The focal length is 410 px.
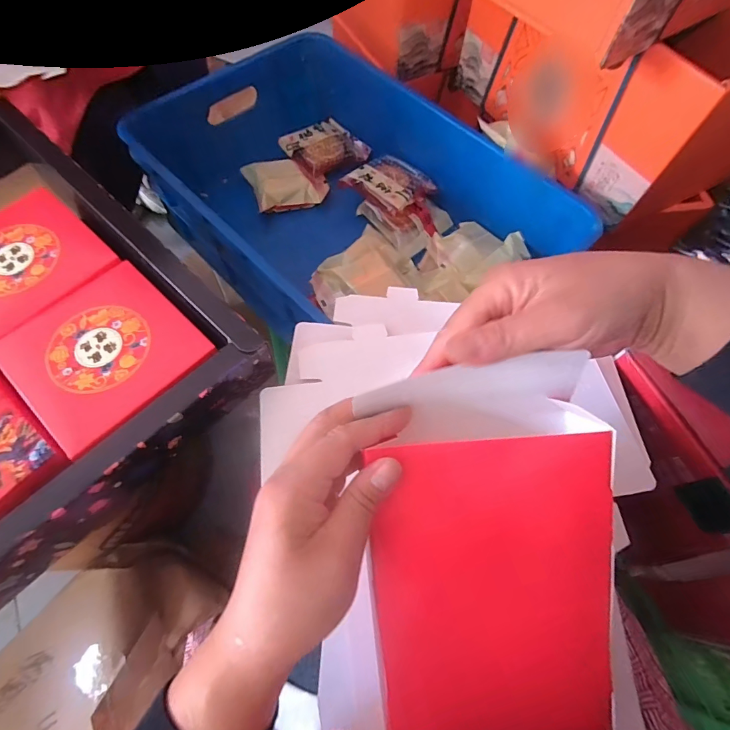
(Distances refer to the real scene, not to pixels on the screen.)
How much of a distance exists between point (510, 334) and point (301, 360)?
8.41 inches

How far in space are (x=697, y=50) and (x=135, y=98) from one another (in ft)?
2.394

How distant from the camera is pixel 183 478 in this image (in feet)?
2.244

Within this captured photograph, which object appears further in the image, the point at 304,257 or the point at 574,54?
the point at 304,257

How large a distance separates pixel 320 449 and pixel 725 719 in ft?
2.236

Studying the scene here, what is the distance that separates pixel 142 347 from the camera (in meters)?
0.329

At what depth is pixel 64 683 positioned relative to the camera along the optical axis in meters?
0.472

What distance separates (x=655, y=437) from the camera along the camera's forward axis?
36.8 cm

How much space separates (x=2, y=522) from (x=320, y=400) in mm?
228

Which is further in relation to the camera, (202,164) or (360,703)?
(202,164)

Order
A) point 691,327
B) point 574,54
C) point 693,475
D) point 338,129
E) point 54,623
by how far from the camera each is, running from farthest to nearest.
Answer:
point 338,129
point 54,623
point 574,54
point 693,475
point 691,327

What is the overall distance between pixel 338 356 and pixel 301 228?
37.7cm

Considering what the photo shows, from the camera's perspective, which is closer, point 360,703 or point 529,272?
point 529,272

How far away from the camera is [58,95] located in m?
0.505

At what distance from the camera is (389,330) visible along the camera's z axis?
38.6 centimetres

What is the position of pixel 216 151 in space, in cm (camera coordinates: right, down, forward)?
(-23.7, -34.0, 64.9)

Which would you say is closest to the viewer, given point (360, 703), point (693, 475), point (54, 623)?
point (360, 703)

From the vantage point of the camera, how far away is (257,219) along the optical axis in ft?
2.107

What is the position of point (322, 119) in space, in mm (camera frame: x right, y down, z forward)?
(-74, -431, 712)

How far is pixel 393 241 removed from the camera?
2.043 ft

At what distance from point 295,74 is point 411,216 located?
0.979 feet

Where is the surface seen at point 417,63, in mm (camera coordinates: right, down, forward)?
(83, -480, 646)

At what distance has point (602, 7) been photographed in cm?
34.8
